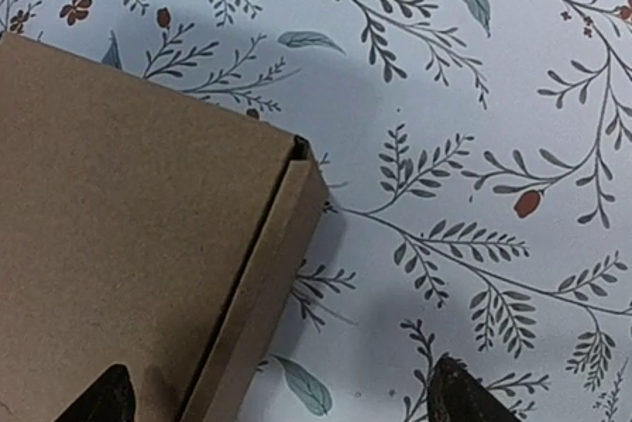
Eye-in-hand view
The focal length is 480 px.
**image from the wrist: is it up or down to get on the plain brown cardboard box at pixel [113, 218]
1: up 2: down**
1

**The plain brown cardboard box at pixel [113, 218] - right of the hand or not?
1: No 2: Yes**
1

**The plain brown cardboard box at pixel [113, 218]: still ahead of the fingertips after they advance 0.8 inches in the direction they face?
1: No 2: Yes**
2

